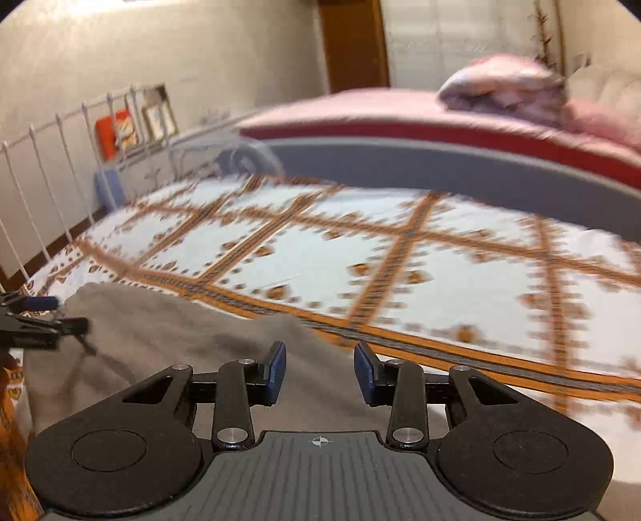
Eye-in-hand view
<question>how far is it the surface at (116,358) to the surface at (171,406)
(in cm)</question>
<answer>24.1 centimeters</answer>
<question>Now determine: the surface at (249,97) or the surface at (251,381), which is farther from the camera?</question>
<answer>The surface at (249,97)</answer>
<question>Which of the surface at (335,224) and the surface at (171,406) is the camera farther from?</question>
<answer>The surface at (335,224)</answer>
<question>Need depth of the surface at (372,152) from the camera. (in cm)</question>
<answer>98.9 centimeters</answer>
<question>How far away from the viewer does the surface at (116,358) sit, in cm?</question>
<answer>23.6 centimeters</answer>
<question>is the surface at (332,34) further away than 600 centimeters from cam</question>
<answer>No</answer>
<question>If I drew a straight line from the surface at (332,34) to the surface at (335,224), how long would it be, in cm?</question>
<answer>433.8 centimeters</answer>
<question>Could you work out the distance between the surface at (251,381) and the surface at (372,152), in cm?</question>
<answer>104.0 centimeters</answer>
